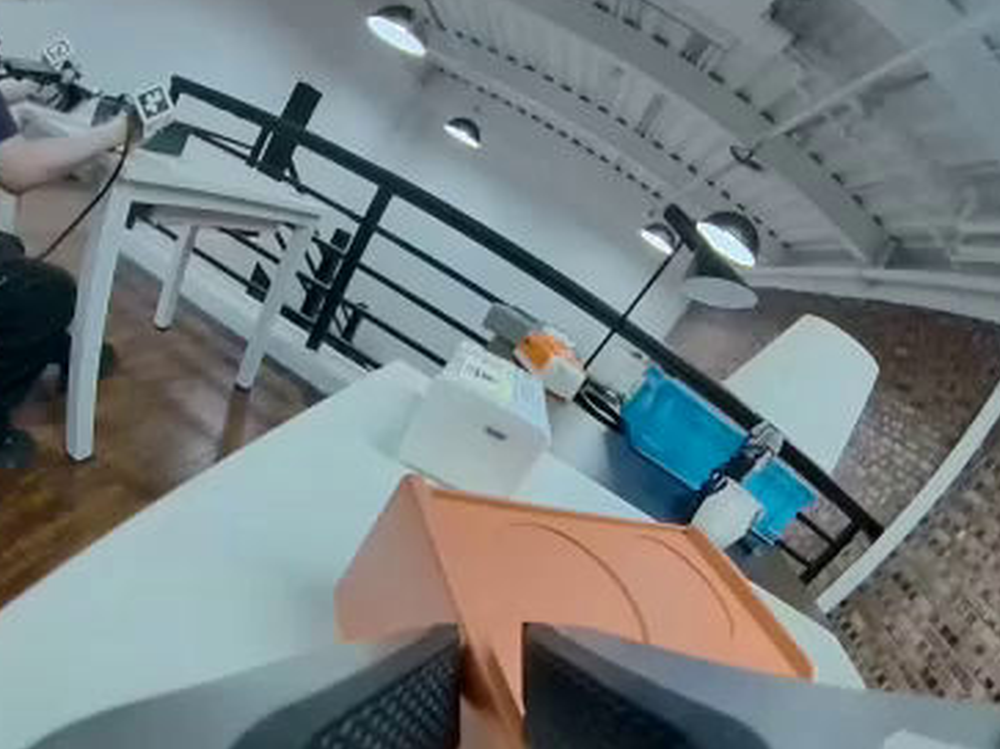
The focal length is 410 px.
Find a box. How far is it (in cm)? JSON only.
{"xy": [477, 430], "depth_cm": 29.4}
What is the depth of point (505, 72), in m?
3.534
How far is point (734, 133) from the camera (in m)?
2.297
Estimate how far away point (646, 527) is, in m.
0.254
